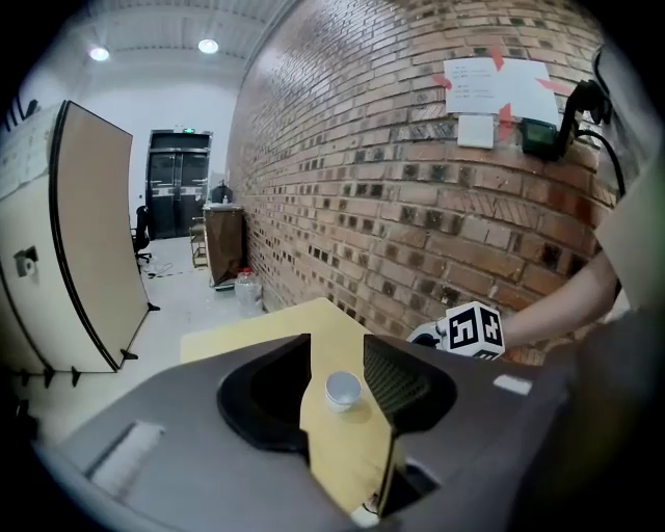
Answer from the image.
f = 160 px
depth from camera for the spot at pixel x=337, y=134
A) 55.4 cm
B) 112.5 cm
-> A
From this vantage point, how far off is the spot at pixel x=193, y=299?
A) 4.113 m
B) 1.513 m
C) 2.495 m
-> B
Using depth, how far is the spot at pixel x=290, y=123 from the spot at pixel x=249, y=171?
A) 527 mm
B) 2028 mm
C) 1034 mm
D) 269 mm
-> C
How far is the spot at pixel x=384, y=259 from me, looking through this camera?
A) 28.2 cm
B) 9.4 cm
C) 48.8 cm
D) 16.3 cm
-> C
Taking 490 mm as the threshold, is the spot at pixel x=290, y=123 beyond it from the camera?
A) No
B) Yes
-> B
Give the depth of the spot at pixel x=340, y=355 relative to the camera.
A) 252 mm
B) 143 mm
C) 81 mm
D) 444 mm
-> D
